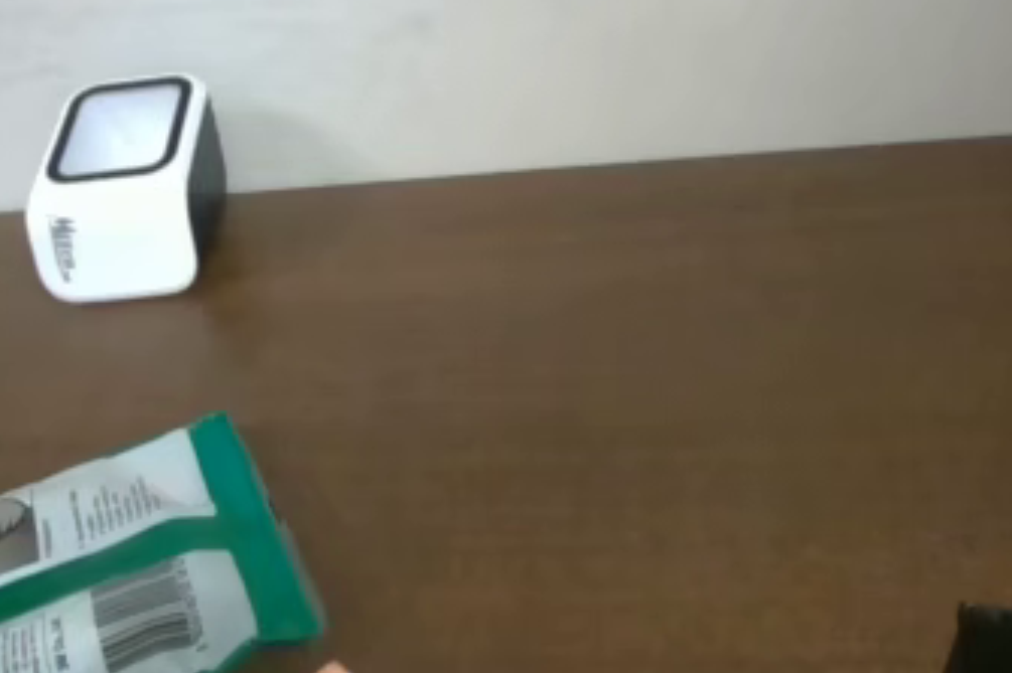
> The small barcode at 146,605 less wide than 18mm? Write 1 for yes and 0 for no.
0
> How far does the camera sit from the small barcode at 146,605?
Maybe 0.315m.
